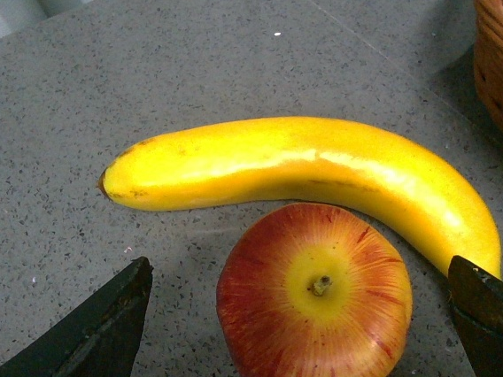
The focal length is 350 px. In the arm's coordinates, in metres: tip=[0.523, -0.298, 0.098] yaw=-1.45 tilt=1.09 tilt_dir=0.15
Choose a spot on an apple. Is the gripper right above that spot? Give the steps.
Apple: at (314, 297)
Going straight down, the gripper lands at: (291, 272)
Gap right in the image ≈ 0.007 m
Gap up in the image ≈ -0.007 m
Image right, in the arm's axes = (cos(yaw), sin(yaw)) = (cos(-1.45), sin(-1.45)) = (0.121, -0.993)
Image up, in the arm's axes = (-sin(yaw), cos(yaw)) = (0.993, 0.121)
Move = gap right · image right + gap up · image up = 0.007 · (0.121, -0.993) + (-0.007) · (0.993, 0.121) = (-0.006, -0.008) m
Goal = tip + move = (0.523, -0.298) + (-0.006, -0.008) = (0.517, -0.306) m
Distance to move = √((-0.006)² + (-0.008)²) = 0.010 m
Lined up (within 0.02 m)? 0.010 < 0.02, so yes
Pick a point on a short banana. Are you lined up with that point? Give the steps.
Short banana: at (305, 170)
Going straight down, the gripper lands at: (291, 272)
Gap right in the image ≈ 0.010 m
Gap up in the image ≈ 0.058 m
Image right, in the arm's axes = (cos(yaw), sin(yaw)) = (cos(-1.45), sin(-1.45)) = (0.121, -0.993)
Image up, in the arm's axes = (-sin(yaw), cos(yaw)) = (0.993, 0.121)
Move = gap right · image right + gap up · image up = 0.010 · (0.121, -0.993) + 0.058 · (0.993, 0.121) = (0.059, -0.003) m
Goal = tip + move = (0.523, -0.298) + (0.059, -0.003) = (0.582, -0.301) m
Distance to move = √(0.059² + (-0.003)²) = 0.059 m
Lined up (within 0.02 m)? 0.059 ≥ 0.02, so no
